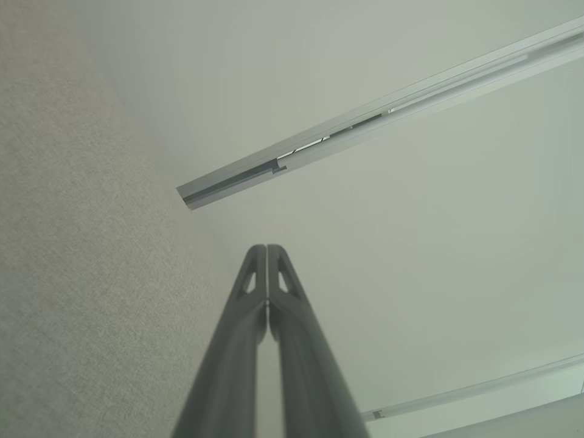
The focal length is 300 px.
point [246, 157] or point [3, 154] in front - Point [3, 154].
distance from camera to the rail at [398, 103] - 55.6 centimetres.
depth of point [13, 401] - 12.6 centimetres.
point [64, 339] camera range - 16.0 centimetres.
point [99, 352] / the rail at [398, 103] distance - 57.1 centimetres.
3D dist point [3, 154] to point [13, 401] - 13.4 centimetres.
